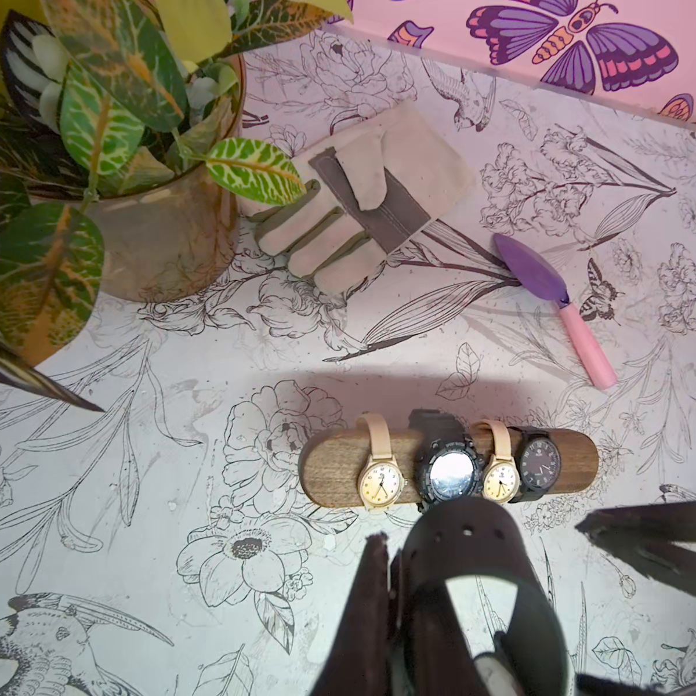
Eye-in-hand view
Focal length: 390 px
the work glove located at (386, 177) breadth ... 0.13 m
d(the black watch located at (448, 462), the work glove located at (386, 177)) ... 0.30 m
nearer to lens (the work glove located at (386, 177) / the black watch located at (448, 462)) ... The black watch
